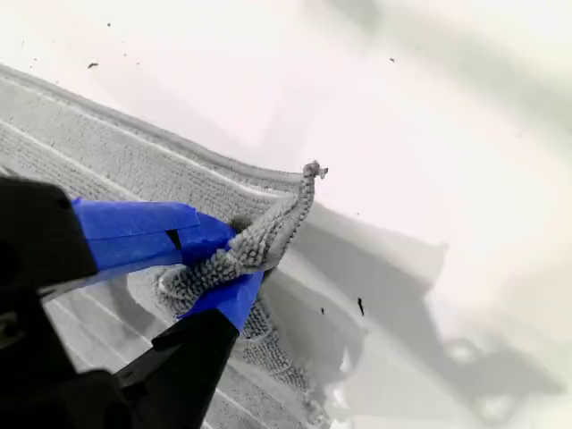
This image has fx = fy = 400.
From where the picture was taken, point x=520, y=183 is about 15.2 cm away.
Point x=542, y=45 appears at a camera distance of 14.2 cm.
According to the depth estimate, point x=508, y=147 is 15.2 cm from the camera.
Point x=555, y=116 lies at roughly 14.4 cm from the camera.
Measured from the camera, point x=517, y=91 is 14.8 cm away.
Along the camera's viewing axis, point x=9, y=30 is 29.8 cm out.
